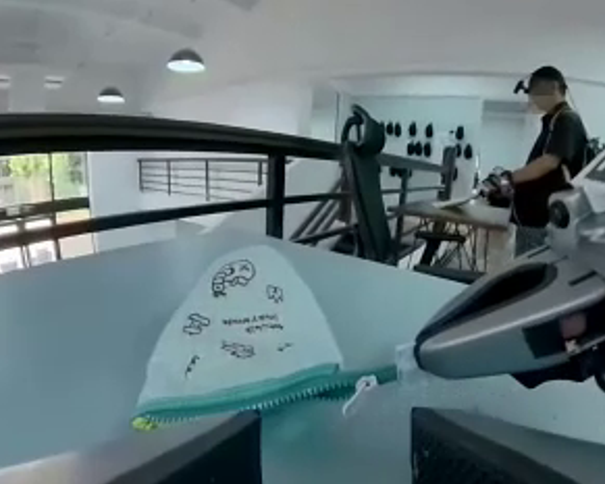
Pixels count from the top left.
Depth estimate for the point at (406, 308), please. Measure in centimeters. 38.6 cm.
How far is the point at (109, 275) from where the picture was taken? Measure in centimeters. 47.4 cm.
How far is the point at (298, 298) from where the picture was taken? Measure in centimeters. 29.6 cm.
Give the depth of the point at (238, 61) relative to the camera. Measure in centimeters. 524.9 cm.
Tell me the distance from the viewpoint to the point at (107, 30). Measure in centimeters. 453.3 cm.
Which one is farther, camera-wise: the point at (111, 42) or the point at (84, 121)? The point at (111, 42).
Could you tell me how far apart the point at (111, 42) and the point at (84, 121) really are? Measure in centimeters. 634.1 cm.
